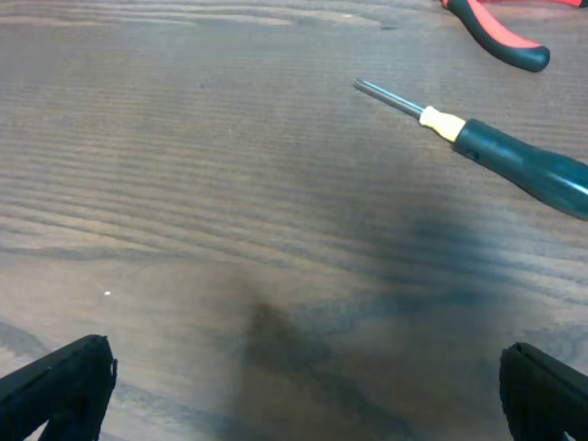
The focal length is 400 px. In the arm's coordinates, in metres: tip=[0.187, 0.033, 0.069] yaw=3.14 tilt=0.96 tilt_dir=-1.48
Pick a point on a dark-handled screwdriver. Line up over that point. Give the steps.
Dark-handled screwdriver: at (569, 185)
Where the gripper would land: (331, 394)
Offset right in the image ≈ 0.110 m
Offset up in the image ≈ 0.084 m
Image right, in the arm's axes = (cos(yaw), sin(yaw)) = (cos(3.14), sin(3.14)) = (-1.000, 0.002)
Image up, in the arm's axes = (-sin(yaw), cos(yaw)) = (-0.002, -1.000)
Move = offset right · image right + offset up · image up = 0.110 · (-1.000, 0.002) + 0.084 · (-0.002, -1.000) = (-0.110, -0.084) m
Target = tip + move = (0.187, 0.033) + (-0.110, -0.084) = (0.077, -0.051) m
Length of the move = √((-0.110)² + (-0.084)²) = 0.138 m
Lined up to begin with (within 0.02 m)? 0.138 ≥ 0.02, so no
